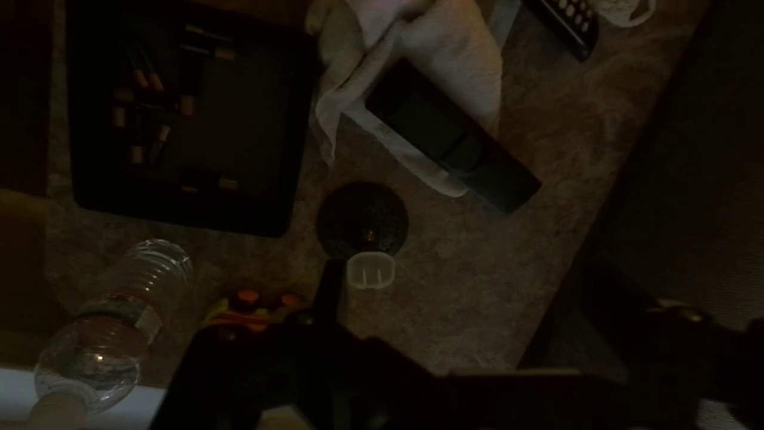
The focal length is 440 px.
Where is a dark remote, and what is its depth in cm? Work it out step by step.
Position in the image: (453, 138)
Edge pixels: (433, 162), (472, 118)
Span in pixels = sqrt((472 - 433)^2 + (162 - 118)^2) = 59 px
Physical span: about 5.0 cm
Distance = focal length * physical span / span in pixels = 440 * 5.0 / 59 = 37.3 cm
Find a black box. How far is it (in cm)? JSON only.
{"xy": [301, 138], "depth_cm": 36.3}
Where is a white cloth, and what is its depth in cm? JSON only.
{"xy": [453, 41], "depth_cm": 31.9}
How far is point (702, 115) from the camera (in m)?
0.394
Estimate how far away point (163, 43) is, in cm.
35.5
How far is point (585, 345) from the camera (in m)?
0.480
